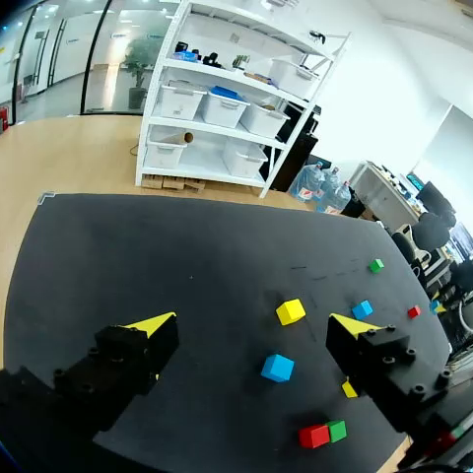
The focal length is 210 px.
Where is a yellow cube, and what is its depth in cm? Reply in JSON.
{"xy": [292, 310], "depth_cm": 30.2}
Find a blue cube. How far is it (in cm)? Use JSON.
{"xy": [278, 367], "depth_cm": 23.1}
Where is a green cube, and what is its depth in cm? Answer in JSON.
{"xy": [376, 265], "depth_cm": 51.6}
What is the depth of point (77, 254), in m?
0.230
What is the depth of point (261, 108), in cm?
124.2
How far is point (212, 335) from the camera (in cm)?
25.7
